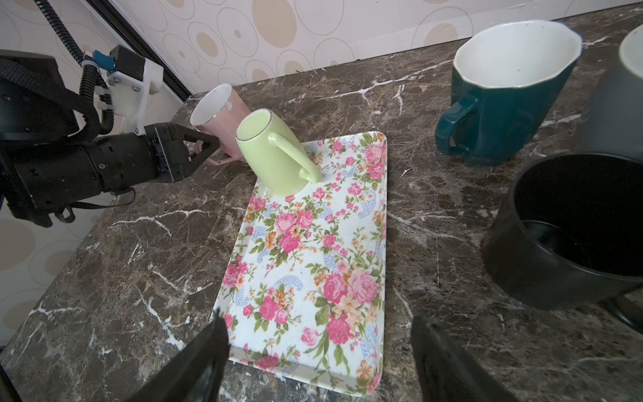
Query: How far is pixel 130,227 away from the black cup at 574,237?
(A) 16.9 inches (B) 27.3 inches (C) 43.8 inches
Result: B
Query: How far back from the lens is pixel 282,254?
(A) 7.7 inches (B) 4.9 inches (C) 12.0 inches
Result: C
Query: I need to know which of the light green mug at 275,156 and the black cup at 574,237 is farther from the camera.
(A) the black cup (B) the light green mug
Result: B
Query: Of pixel 61,261 and pixel 58,125, which one is farther from the camera?
(A) pixel 61,261 (B) pixel 58,125
Result: A
Query: Who's closer to the camera, pixel 176,77 or pixel 130,227?
(A) pixel 176,77 (B) pixel 130,227
Result: B
Query: Pixel 204,67 is how far from the camera?
(A) 8.5 inches (B) 14.9 inches (C) 26.2 inches
Result: C
Query: the depth at pixel 387,38?
(A) 9.4 inches (B) 18.1 inches (C) 4.9 inches
Result: B
